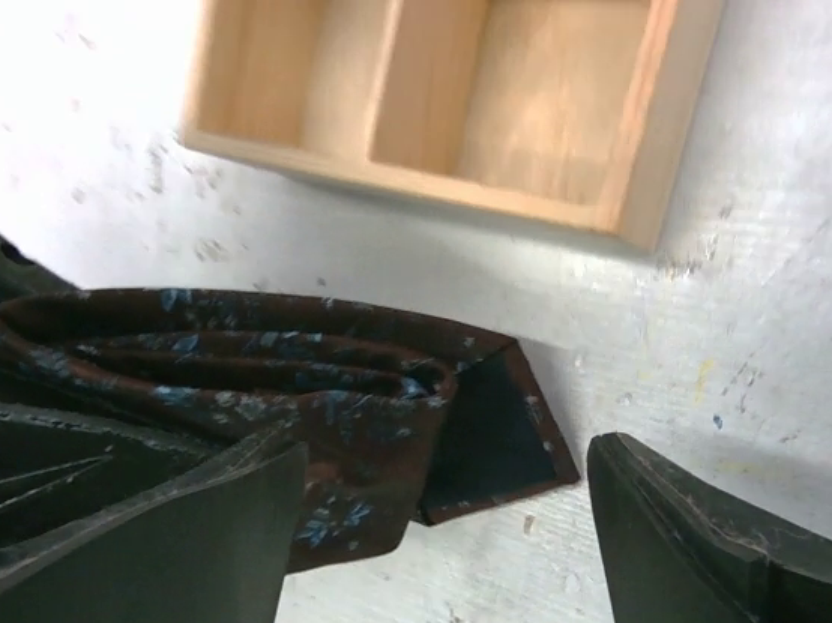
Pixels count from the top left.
How far does the TCP still need to travel forward to reach the level of the wooden tray @ (502, 105)?
[1] 13.4 cm [2] 29.3 cm [3] 63.8 cm [4] 6.1 cm
1
Give the lateral move that would center the gripper on the wooden tray @ (502, 105). Use centimetres.
2.0 cm to the right
